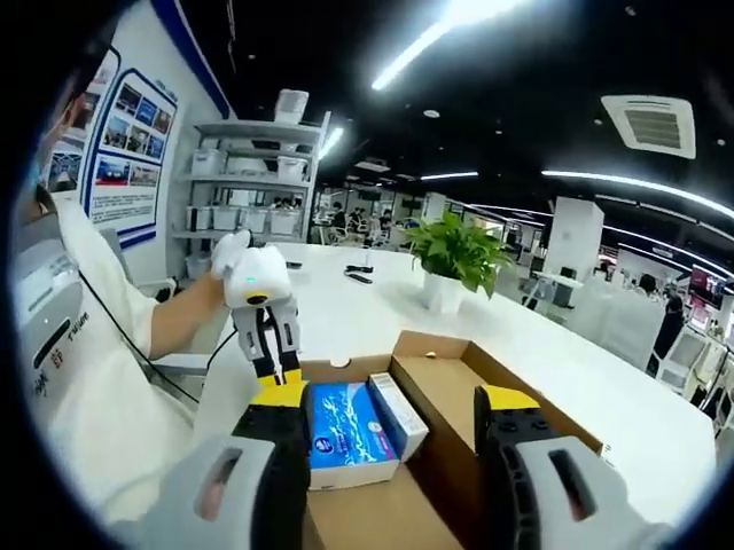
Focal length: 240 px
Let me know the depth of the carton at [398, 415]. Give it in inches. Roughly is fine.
10
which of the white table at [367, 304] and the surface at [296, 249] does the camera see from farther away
surface at [296, 249]
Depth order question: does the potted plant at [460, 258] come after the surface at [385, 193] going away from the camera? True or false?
False.
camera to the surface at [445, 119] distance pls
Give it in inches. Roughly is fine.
110
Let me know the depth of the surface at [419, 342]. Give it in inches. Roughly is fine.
14
